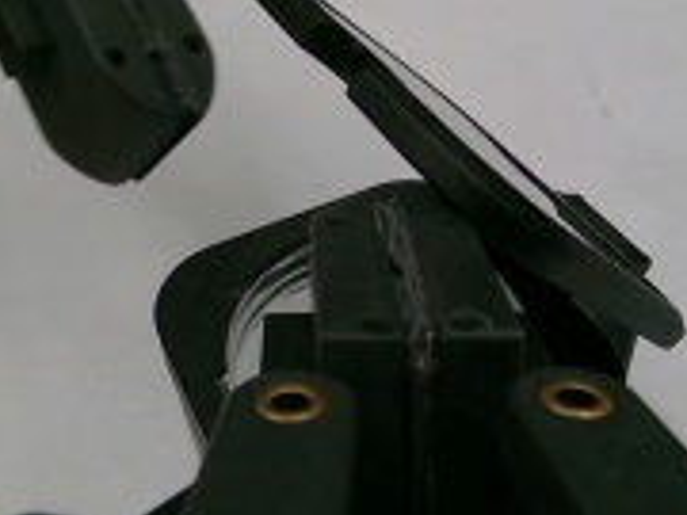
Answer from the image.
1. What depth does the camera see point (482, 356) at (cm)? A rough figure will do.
Approximately 7 centimetres.
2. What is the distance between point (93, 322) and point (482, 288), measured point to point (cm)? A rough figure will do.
Just about 20 centimetres.
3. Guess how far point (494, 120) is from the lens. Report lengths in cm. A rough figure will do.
It's about 33 centimetres away.
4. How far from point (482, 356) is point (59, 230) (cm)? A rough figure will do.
The distance is about 25 centimetres.
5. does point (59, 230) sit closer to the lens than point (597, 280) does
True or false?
false
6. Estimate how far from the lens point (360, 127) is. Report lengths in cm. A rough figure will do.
It's about 33 centimetres away.
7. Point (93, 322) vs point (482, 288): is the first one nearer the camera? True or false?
false
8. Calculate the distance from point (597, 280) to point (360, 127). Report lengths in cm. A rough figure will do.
~24 centimetres
